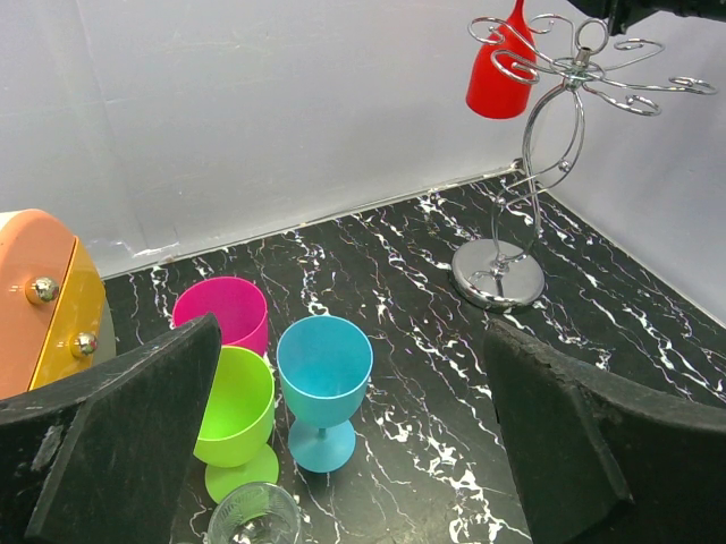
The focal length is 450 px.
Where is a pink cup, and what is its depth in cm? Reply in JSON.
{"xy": [235, 300], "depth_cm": 44.2}
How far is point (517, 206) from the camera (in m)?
0.83
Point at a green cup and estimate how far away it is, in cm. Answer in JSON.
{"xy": [222, 441], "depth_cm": 32.7}
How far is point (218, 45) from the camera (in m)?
0.55
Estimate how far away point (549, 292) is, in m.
0.68
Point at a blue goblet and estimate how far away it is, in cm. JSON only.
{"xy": [323, 351], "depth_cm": 42.6}
